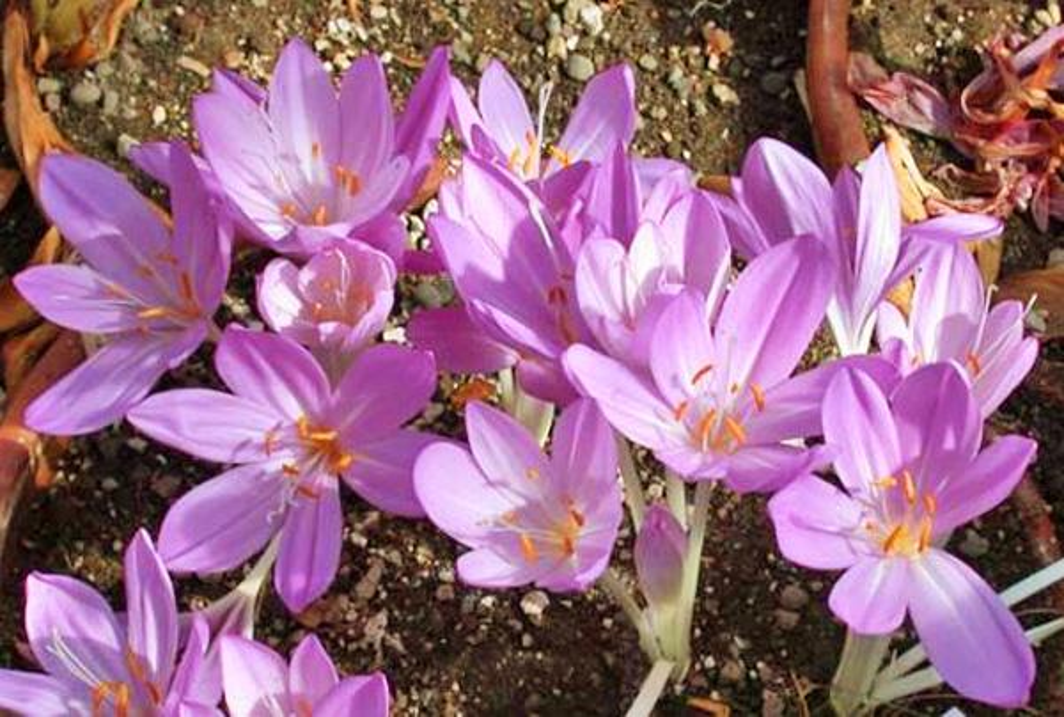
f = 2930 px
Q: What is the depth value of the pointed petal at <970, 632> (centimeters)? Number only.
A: 74.9
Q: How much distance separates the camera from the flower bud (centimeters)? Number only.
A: 79.9
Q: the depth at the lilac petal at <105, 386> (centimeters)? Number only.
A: 82.3
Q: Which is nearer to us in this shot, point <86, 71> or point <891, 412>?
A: point <891, 412>
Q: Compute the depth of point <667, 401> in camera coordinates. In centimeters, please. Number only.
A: 76.7
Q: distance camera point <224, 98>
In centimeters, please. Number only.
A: 83.5
